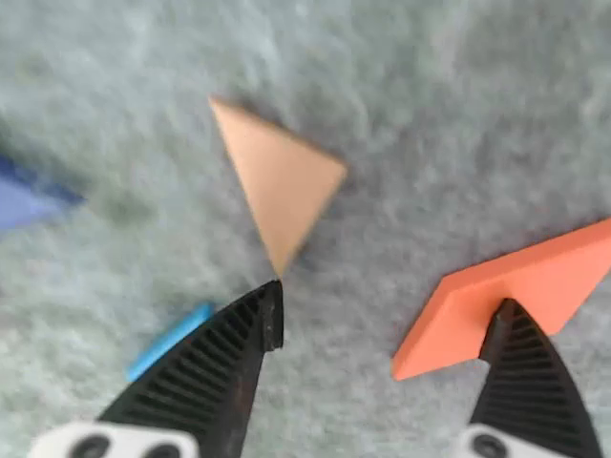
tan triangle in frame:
1
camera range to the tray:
not in this picture
